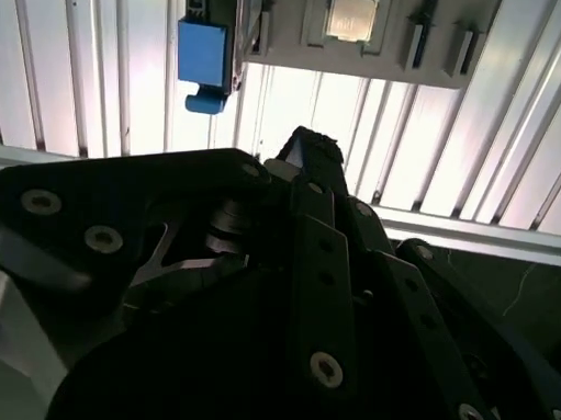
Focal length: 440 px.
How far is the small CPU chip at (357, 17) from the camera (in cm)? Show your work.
Actual size ≈ 3.3 cm
Opposite edges: (329, 12), (374, 20)
Size in the image = √((374 - 329)² + (20 - 12)²) = 46 px
Depth = focal length × actual size / size in the image = 440 × 3.3 / 46 = 31.6 cm
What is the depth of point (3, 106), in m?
0.388
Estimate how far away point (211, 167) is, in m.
0.105
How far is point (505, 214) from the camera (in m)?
0.418
